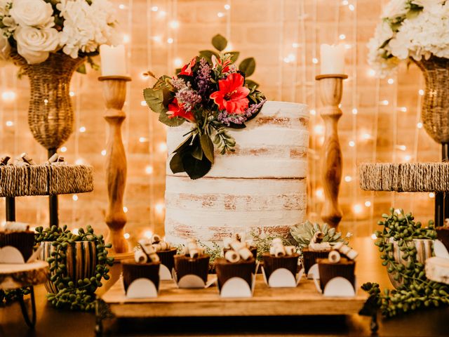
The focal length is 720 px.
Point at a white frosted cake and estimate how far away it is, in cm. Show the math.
Location: (244, 180)
Opposite edges: (167, 236), (307, 135)
Apparent span = sqrt((307 - 167)**2 + (236 - 135)**2) = 173 px
Physical span ~ 23.4 cm
Distance = focal length * physical span / apparent span = 720 * 23.4 / 173 = 97.4 cm
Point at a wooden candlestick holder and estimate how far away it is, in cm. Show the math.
Location: (115, 163)
Opposite edges: (114, 76), (119, 258)
Apparent span = sqrt((119 - 114)**2 + (258 - 76)**2) = 182 px
Physical span ~ 29.7 cm
Distance = focal length * physical span / apparent span = 720 * 29.7 / 182 = 117.5 cm
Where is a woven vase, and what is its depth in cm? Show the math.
Location: (50, 98)
Opposite edges: (50, 53), (50, 148)
Apparent span = 148 - 53 = 95 px
Physical span ~ 15.1 cm
Distance = focal length * physical span / apparent span = 720 * 15.1 / 95 = 114.4 cm
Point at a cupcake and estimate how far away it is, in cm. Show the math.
Location: (236, 264)
Opposite edges: (218, 286), (249, 249)
Apparent span = sqrt((249 - 218)**2 + (286 - 249)**2) = 48 px
Physical span ~ 5.3 cm
Distance = focal length * physical span / apparent span = 720 * 5.3 / 48 = 79.5 cm
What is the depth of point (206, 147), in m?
0.94
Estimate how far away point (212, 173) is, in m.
0.96
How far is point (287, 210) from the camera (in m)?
0.99
